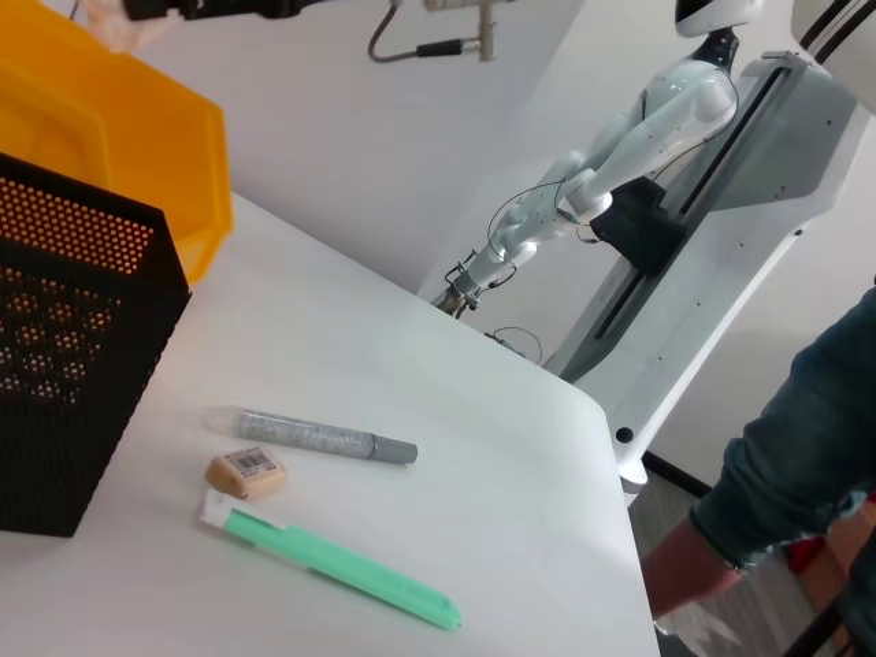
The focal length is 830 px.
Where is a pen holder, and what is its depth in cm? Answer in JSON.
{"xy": [92, 279], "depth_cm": 26.1}
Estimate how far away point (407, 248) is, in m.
0.814
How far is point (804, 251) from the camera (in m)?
2.657
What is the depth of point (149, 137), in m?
0.478
